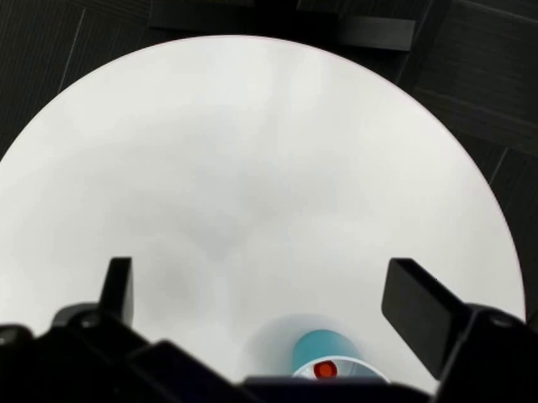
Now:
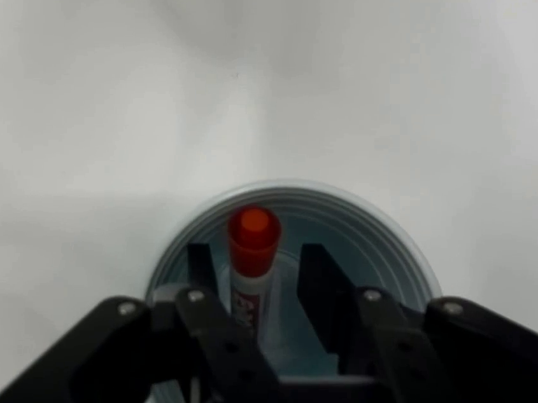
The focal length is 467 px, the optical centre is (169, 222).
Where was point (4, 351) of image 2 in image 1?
hidden
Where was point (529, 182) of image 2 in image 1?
[457, 279]
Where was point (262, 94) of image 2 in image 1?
[298, 247]
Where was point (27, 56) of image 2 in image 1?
[167, 241]
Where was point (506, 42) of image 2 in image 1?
[437, 202]
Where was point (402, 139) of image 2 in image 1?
[381, 263]
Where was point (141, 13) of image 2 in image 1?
[225, 211]
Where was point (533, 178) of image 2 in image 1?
[459, 276]
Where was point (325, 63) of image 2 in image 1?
[332, 226]
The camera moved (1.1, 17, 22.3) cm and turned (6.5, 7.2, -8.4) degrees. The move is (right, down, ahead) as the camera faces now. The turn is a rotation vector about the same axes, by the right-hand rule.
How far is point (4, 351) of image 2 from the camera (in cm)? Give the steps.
Same point in image 1: hidden, so can't triangulate
Depth by eye: about 27.4 cm
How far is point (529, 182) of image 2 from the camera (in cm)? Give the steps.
Same point in image 1: (457, 279)
Lens distortion: small
Corrected for the turn = (457, 279) rotated by (-6.5, -7.2, 8.4) degrees = (373, 364)
Disparity in y = 364 - 182 = 182 px
Pixels from centre = 364 - 222 = 142 px
Depth = (focal length * move down - pixels from centre * move ahead) / disparity = (467 * 17 - 142 * 22.3) / 182 = (7939 - 3166.6) / 182 = 4772.4 / 182 = 26.2 cm
